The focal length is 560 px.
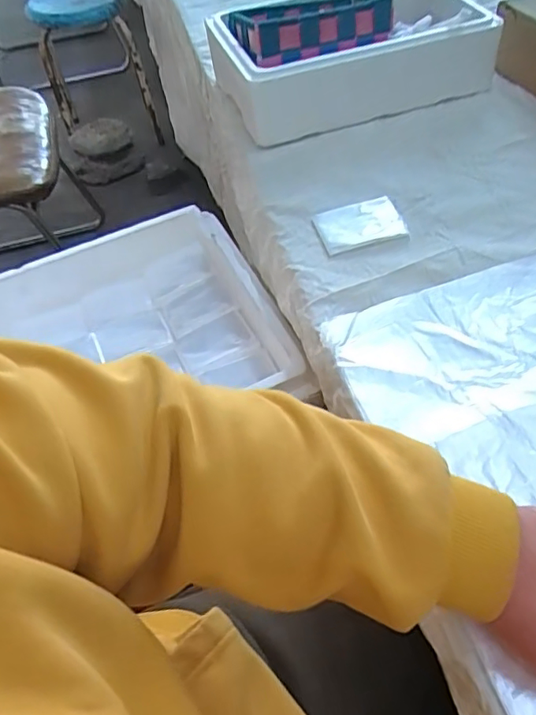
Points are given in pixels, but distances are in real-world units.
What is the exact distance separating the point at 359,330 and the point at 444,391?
0.092 meters

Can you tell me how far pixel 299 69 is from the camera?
0.633 m

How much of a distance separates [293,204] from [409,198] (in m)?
0.124

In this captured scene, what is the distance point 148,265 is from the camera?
0.735m

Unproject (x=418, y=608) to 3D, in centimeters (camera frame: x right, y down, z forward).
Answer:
(7.7, 12.8, 27.8)

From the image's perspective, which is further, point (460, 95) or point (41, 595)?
point (460, 95)

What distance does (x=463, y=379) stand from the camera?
43.8cm

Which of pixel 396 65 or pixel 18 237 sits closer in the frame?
pixel 396 65

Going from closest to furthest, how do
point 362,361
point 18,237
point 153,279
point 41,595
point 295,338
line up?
point 41,595 → point 362,361 → point 295,338 → point 153,279 → point 18,237

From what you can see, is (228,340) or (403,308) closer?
(403,308)

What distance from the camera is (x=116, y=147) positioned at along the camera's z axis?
155.5 centimetres

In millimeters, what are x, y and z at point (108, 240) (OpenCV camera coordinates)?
(-196, -145, 703)

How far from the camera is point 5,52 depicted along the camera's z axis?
2.182m

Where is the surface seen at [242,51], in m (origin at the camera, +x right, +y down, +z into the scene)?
(-0.029, -0.362, 0.665)

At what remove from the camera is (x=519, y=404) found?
41.6cm

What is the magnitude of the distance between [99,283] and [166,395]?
50.1cm

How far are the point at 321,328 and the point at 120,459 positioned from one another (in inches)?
10.54

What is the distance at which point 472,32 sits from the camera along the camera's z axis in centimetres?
63.2

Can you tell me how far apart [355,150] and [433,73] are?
13.7 centimetres

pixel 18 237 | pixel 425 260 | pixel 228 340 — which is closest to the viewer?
pixel 425 260

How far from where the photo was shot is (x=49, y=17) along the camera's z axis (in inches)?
58.90

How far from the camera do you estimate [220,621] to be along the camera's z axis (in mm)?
363

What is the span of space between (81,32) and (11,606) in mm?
2279
